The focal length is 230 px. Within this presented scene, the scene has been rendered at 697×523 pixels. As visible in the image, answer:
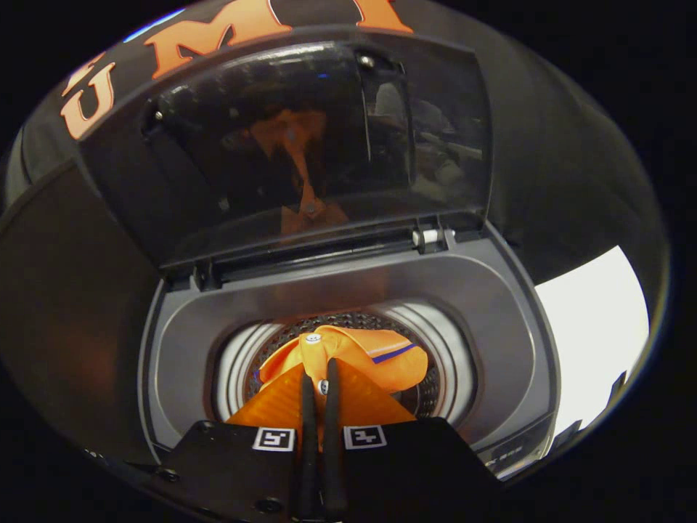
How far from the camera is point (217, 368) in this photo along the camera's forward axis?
0.220 meters

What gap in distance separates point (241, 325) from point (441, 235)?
26.0cm

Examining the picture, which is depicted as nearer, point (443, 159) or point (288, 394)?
point (288, 394)

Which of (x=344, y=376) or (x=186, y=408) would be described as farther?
(x=186, y=408)

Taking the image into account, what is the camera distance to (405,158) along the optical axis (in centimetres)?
20.0

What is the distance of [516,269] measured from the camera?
0.612 feet

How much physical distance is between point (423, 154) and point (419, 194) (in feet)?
0.159

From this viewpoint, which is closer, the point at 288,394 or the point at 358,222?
the point at 288,394

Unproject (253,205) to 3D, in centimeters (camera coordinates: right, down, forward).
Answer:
(-9.3, -6.5, 21.2)

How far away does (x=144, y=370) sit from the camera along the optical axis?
5.95 inches

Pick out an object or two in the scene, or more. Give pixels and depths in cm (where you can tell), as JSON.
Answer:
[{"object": "dark glass lid", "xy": [314, 138]}, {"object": "orange garment", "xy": [383, 359]}, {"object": "lid hinge", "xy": [430, 237], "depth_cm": 22.8}]

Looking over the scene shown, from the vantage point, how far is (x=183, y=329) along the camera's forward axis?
0.198 metres

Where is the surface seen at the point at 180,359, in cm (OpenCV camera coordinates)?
(-17.9, 12.3, 18.3)

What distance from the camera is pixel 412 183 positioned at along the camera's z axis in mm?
217

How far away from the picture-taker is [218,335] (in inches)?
9.39

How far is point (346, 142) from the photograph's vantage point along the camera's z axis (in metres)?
0.185

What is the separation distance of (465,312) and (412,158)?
0.188 metres

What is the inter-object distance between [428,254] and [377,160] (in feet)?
0.374
